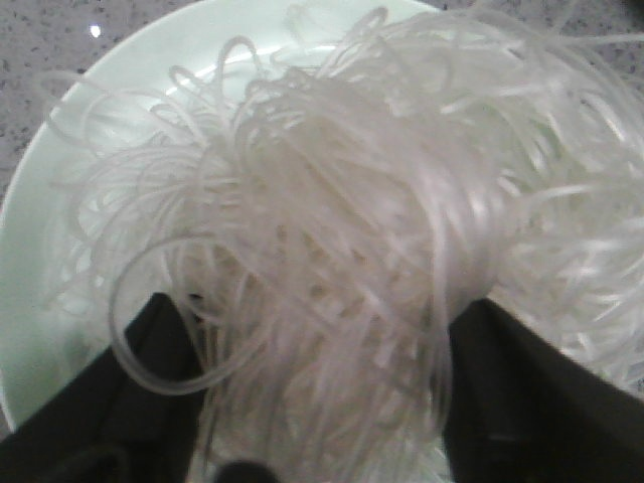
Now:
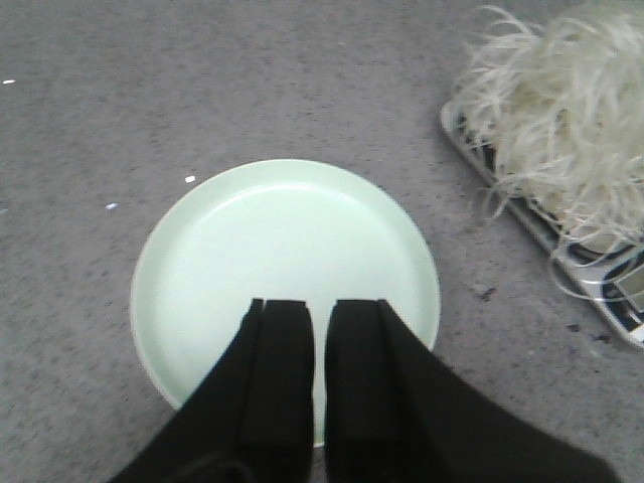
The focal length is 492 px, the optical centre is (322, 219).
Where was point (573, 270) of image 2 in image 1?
out of view
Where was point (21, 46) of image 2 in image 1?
out of view
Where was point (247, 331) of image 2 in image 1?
on the gripper
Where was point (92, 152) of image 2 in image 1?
out of view
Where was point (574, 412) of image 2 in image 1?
out of view
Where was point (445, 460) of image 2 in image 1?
on the gripper
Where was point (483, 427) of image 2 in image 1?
on the gripper
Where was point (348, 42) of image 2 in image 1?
out of view
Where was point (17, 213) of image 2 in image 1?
out of view
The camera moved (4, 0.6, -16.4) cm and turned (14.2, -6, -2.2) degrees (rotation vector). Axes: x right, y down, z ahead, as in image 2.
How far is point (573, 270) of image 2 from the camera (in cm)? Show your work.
Match in image 1: out of view, so can't triangulate
Depth ~ 29.8 cm
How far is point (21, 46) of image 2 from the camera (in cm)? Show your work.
Match in image 1: out of view, so can't triangulate
Depth ~ 42.0 cm
